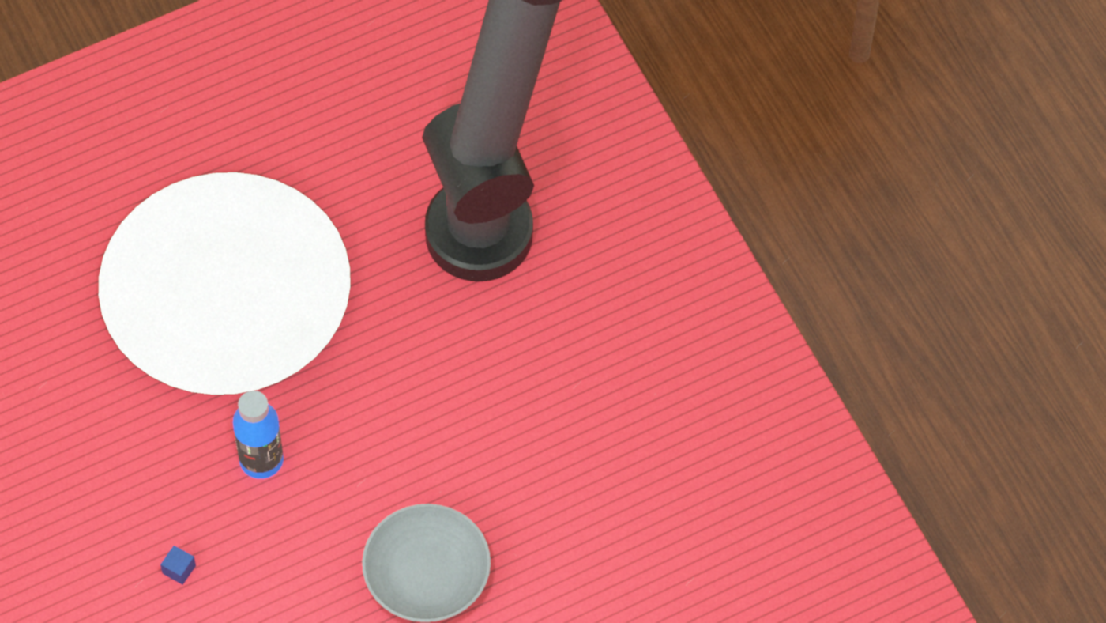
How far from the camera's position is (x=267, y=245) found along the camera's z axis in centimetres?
364.1

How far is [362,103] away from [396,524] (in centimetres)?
52.1

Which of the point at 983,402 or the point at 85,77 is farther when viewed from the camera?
the point at 983,402

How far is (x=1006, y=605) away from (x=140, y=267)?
1.246 meters

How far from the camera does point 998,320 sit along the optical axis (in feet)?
14.443

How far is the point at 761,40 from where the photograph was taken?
4598 mm

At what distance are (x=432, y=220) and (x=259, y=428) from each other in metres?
0.338

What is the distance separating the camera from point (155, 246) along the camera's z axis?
3.634 m

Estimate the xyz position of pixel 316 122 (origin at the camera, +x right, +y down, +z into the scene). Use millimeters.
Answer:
(-262, -209, 3718)

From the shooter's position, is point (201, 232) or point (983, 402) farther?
point (983, 402)

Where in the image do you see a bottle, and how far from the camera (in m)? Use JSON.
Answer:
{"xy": [257, 436], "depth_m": 3.432}

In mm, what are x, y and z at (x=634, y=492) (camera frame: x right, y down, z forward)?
(85, 190, 3514)

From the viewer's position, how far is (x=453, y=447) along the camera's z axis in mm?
3536

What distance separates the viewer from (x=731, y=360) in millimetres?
3588

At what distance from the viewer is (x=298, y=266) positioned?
142.83 inches

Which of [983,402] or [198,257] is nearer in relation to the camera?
[198,257]

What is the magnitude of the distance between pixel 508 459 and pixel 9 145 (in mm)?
669

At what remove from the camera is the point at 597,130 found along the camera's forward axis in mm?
3717

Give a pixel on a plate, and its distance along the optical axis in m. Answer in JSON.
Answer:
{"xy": [224, 283], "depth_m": 3.619}
